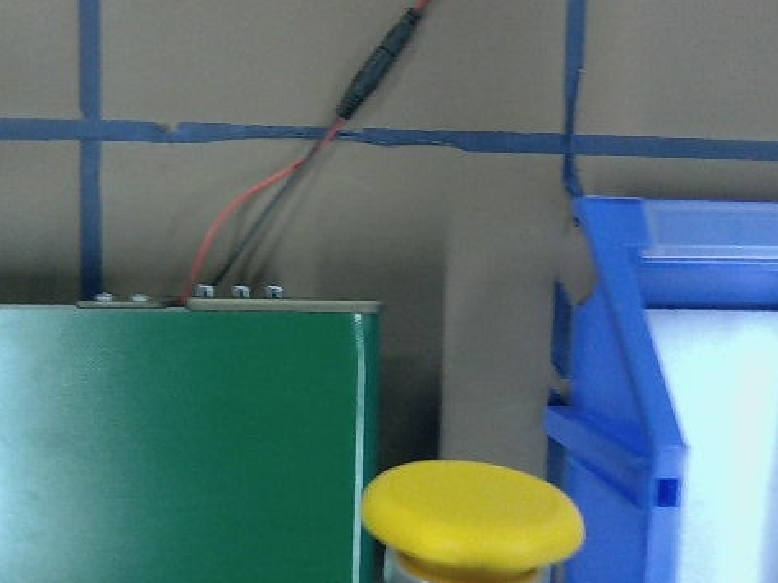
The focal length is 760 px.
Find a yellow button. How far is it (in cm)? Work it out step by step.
Location: (476, 523)
Endpoints: (365, 524), (581, 524)
Size in pixels = 581 - 365 = 216 px
Actual size ≈ 4.1 cm
Distance from the camera = focal length × actual size / size in pixels = 760 × 4.1 / 216 = 14.4 cm
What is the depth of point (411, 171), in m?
0.382
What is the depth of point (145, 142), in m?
0.372
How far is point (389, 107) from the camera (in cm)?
37.8
